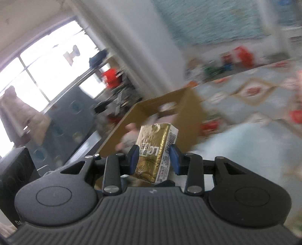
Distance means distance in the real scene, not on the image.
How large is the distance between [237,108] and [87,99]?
2.522m

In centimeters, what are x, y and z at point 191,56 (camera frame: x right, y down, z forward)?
(55.3, -84.9, 189.2)

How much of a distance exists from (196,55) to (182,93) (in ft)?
5.431

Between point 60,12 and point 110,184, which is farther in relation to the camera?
point 60,12

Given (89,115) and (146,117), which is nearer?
(146,117)

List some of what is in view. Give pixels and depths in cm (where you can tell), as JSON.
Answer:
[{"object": "patterned cloth", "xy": [251, 94], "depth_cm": 38.9}, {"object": "gold tissue pack", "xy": [155, 151]}, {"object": "open cardboard box", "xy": [190, 111], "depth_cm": 40.4}]

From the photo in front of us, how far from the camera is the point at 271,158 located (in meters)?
0.151

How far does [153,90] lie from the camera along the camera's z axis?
1.867 metres

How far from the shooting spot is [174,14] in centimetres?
153.6

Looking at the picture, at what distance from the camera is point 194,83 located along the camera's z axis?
5.572 ft

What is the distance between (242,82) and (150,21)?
1617 mm

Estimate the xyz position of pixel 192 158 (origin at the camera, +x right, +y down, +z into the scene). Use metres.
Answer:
(0.027, 0.030, 0.092)

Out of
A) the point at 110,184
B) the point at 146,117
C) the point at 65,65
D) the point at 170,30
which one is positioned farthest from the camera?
the point at 65,65

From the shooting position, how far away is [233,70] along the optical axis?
4.952ft

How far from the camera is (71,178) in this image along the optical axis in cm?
5.8

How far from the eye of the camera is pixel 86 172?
0.222 ft

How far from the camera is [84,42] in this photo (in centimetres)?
246.4

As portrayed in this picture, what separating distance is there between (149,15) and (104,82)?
1387 millimetres
